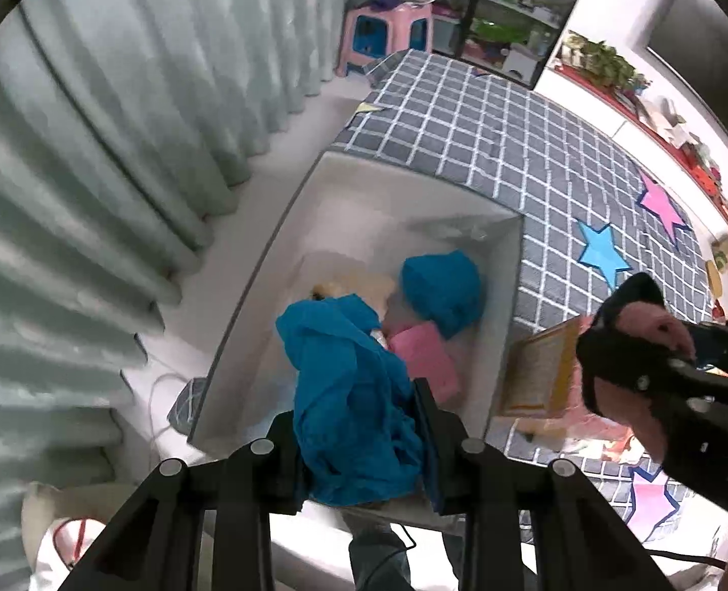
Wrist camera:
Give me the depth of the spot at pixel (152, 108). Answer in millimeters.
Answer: 491 mm
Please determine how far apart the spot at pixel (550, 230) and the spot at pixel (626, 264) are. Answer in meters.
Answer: 0.168 m
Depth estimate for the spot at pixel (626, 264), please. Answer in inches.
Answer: 14.5 in
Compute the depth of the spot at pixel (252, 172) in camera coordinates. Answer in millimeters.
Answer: 1035 mm
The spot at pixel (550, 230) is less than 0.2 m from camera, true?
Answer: no
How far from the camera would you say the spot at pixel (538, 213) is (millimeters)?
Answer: 381 mm
